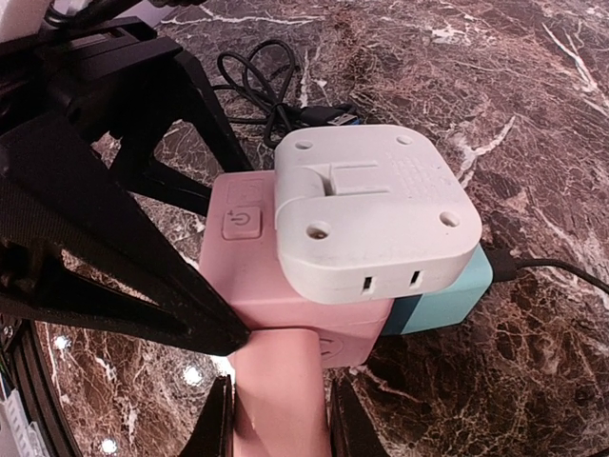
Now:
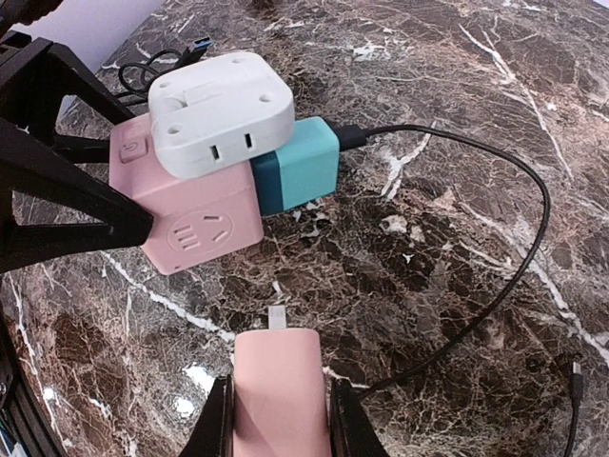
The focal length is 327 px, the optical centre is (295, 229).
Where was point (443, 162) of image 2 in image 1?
[520, 160]
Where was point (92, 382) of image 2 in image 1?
[102, 340]
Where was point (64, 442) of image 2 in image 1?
[61, 397]
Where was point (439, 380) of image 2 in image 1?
[483, 399]
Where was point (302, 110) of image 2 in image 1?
[372, 83]
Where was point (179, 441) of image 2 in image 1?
[184, 419]
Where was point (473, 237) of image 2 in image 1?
[543, 247]
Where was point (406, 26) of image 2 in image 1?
[488, 16]
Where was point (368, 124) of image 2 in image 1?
[443, 107]
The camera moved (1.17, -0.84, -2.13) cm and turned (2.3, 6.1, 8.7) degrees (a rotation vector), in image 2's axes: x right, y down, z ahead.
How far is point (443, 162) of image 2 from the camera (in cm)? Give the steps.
Same point in image 1: (520, 160)
Lens distortion: too large to triangulate
Estimated depth ≈ 19.5 cm
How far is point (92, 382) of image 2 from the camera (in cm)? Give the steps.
Same point in image 1: (102, 340)
Lens distortion: too large to triangulate
Estimated depth ≈ 21.8 cm
